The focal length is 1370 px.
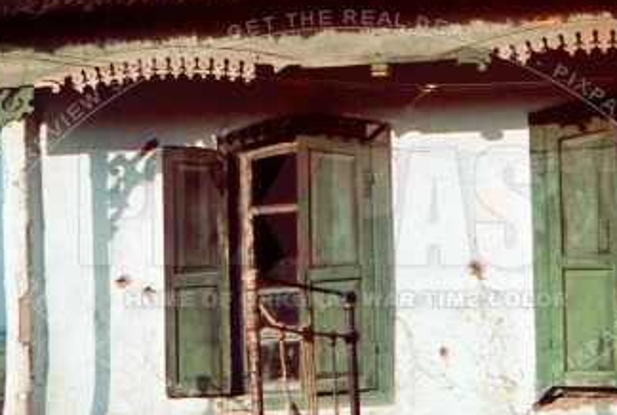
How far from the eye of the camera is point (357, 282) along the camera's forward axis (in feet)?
27.0

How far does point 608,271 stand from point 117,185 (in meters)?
3.12

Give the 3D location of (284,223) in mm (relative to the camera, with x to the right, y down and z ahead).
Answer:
(-157, 107, 9035)

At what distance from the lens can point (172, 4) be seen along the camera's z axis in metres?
7.67

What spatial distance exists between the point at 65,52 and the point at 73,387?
2.13 metres

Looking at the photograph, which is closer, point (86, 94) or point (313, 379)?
point (313, 379)

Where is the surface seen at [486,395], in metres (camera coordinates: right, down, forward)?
(1.04, 1.09, 7.91)

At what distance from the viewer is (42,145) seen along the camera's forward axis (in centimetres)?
883

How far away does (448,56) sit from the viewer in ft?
24.4

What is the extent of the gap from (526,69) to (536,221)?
35.2 inches

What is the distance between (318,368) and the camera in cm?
821

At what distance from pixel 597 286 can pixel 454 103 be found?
138cm

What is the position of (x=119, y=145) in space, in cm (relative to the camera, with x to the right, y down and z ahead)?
(-121, -39, 874)

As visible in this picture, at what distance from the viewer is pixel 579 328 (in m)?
7.75

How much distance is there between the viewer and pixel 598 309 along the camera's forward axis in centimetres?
771

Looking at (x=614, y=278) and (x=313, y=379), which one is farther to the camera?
(x=614, y=278)

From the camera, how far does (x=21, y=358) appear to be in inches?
341

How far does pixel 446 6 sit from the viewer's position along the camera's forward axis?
7.47 meters

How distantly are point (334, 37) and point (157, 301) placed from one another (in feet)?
6.98

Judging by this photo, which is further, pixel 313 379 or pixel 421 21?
pixel 421 21

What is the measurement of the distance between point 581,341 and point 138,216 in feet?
9.46
